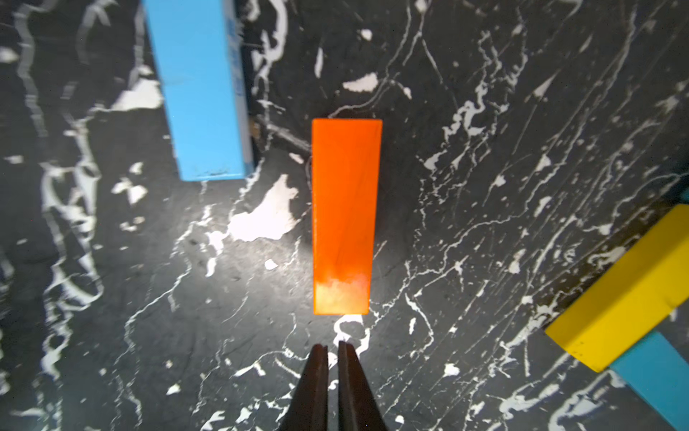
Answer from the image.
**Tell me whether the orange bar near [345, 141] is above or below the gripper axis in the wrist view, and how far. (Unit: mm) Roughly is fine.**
70 up

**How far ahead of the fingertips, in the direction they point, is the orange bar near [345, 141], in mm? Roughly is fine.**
40

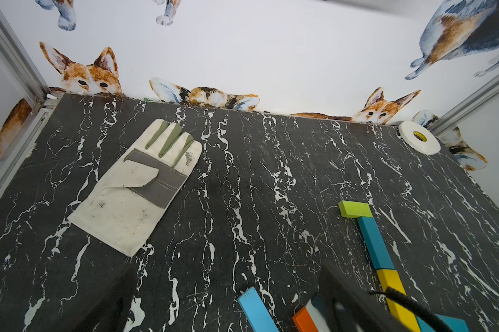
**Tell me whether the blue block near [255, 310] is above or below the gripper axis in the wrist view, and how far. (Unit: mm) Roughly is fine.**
206 down

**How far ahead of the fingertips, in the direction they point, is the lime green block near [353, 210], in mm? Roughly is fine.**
249

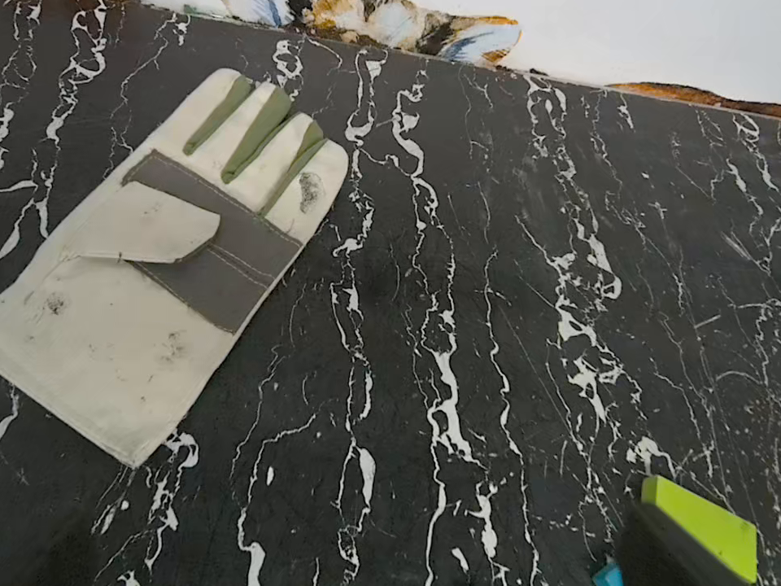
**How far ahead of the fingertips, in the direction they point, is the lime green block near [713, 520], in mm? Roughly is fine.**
143

